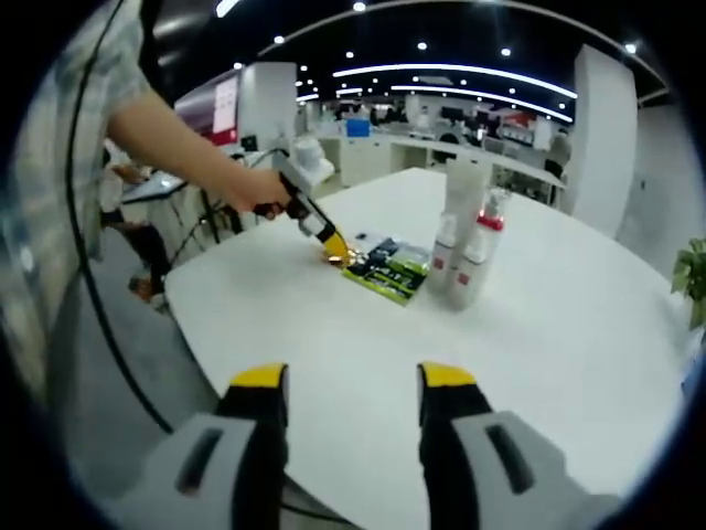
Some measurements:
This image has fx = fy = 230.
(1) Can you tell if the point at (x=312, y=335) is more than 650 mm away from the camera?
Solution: no
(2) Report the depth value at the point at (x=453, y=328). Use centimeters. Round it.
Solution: about 27 cm
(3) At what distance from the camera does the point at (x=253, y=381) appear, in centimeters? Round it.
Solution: about 8 cm
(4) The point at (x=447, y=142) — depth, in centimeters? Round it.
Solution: about 281 cm
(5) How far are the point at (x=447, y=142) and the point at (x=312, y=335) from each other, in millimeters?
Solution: about 3427 mm
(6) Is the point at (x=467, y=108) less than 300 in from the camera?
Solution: yes
